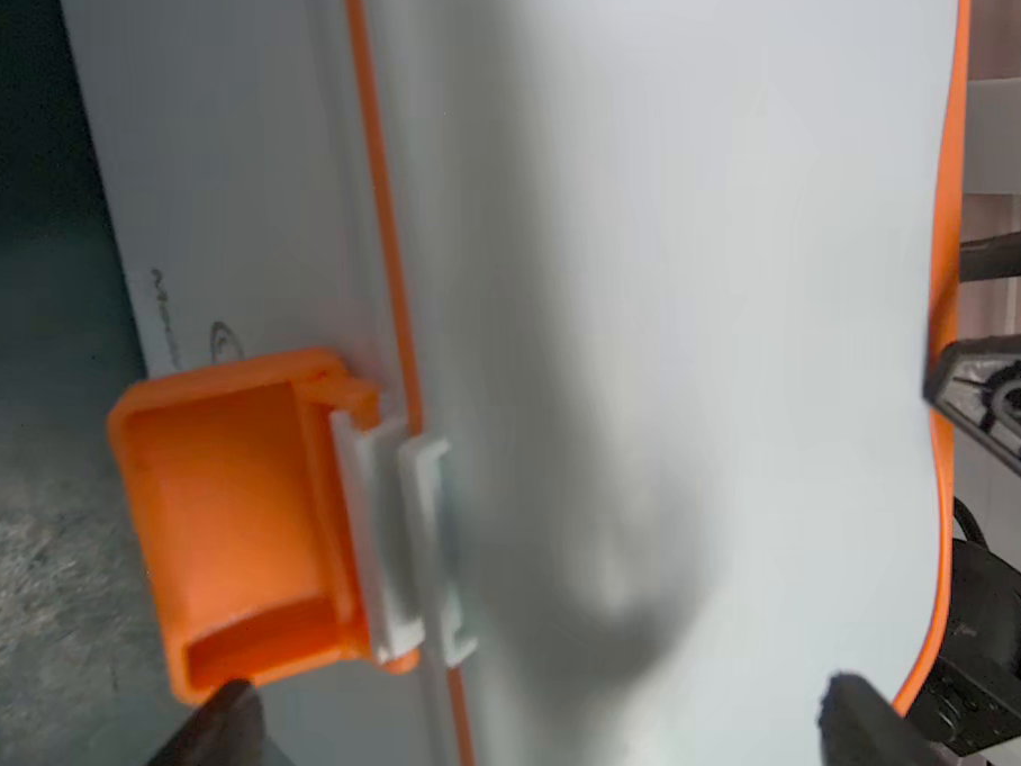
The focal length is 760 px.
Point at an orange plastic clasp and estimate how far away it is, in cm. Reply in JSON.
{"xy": [218, 434], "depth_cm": 10.9}
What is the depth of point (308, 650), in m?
0.11
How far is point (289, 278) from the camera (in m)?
0.12
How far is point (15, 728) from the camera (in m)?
0.18
